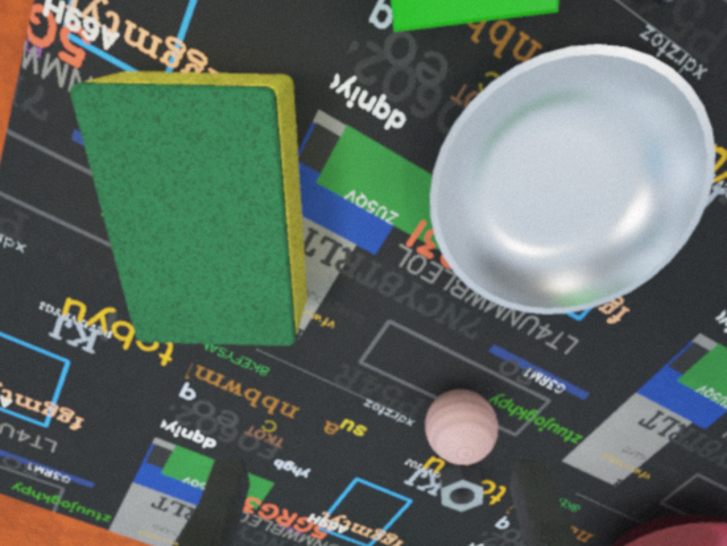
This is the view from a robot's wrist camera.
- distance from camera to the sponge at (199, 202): 19.9 centimeters
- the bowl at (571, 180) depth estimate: 22.2 centimeters
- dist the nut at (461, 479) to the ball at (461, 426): 7.0 centimeters
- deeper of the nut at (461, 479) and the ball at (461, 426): The nut
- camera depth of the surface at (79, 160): 23.6 centimeters
